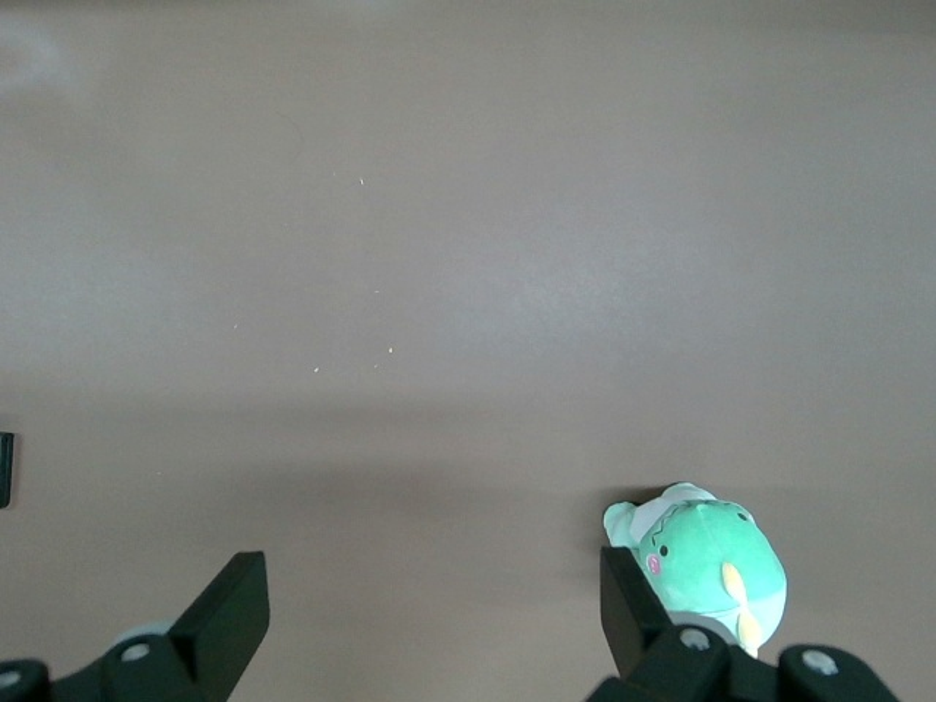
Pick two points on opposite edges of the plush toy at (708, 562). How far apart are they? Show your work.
Physical size ≈ 14.4 cm
Endpoints: (657, 499), (769, 638)
Apparent size = sqrt((769 - 657)^2 + (638 - 499)^2) = 179 px
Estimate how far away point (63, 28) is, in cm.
59.7
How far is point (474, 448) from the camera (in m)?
0.60
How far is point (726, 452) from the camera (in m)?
0.59
